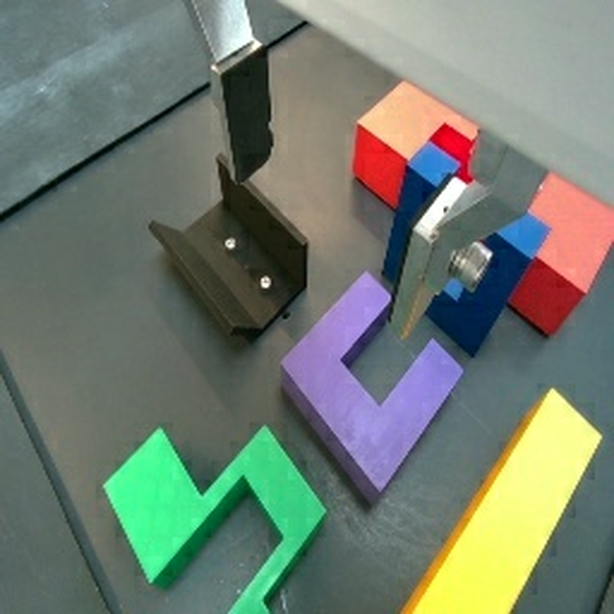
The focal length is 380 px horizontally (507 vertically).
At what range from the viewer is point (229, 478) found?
0.249 metres

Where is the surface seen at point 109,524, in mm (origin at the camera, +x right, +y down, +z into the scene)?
(-136, 116, 263)

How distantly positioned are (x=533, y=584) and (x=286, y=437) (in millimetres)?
184

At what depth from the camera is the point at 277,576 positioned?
8.80 inches

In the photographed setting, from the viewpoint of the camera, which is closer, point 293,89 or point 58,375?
point 58,375

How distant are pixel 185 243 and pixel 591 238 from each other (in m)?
0.356

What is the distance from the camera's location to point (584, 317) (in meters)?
0.342

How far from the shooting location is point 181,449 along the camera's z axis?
28.7 centimetres

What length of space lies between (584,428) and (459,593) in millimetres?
129

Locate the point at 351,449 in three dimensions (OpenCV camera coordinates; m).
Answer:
(0.035, 0.074, 0.257)

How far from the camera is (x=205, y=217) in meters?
0.383

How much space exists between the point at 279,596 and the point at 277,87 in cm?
44.1

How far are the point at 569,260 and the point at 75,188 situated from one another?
1.591ft

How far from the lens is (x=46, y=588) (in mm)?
226

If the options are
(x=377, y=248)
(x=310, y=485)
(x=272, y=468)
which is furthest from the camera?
(x=377, y=248)

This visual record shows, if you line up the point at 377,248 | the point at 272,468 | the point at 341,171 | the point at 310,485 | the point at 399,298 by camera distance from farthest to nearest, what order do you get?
1. the point at 341,171
2. the point at 377,248
3. the point at 310,485
4. the point at 272,468
5. the point at 399,298

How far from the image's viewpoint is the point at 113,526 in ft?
0.862

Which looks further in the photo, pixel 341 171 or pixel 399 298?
pixel 341 171

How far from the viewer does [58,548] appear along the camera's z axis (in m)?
0.245

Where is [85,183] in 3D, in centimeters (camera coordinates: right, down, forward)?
(-24.0, -10.3, 41.4)

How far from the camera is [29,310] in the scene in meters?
0.341

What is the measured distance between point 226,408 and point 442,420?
6.82 inches

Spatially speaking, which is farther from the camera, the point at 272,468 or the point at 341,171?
the point at 341,171
